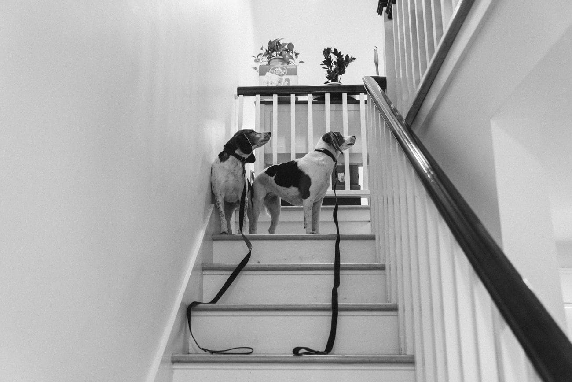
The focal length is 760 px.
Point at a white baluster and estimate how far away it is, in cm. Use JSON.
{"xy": [405, 256], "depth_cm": 297.6}
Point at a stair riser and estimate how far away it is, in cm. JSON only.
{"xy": [295, 331], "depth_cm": 327.4}
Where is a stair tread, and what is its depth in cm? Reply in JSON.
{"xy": [295, 359], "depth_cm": 299.0}
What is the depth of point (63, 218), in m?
2.287
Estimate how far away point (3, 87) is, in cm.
207.2
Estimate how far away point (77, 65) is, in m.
2.371
